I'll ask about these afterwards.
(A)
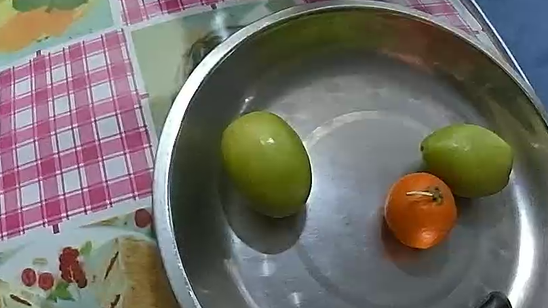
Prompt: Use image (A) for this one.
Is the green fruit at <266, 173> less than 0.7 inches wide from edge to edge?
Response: No.

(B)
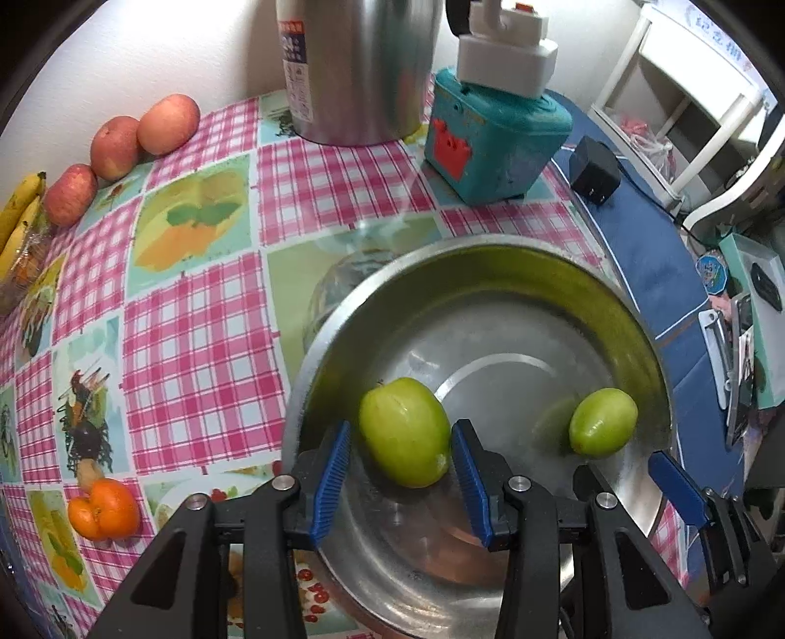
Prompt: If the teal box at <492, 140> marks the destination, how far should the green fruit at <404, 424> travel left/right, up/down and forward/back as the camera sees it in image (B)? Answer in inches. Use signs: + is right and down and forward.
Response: 2.0, -5.9, 0.9

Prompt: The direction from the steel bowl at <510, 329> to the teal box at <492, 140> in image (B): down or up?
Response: up

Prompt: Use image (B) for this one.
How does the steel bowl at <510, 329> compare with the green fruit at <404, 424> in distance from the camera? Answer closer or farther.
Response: farther

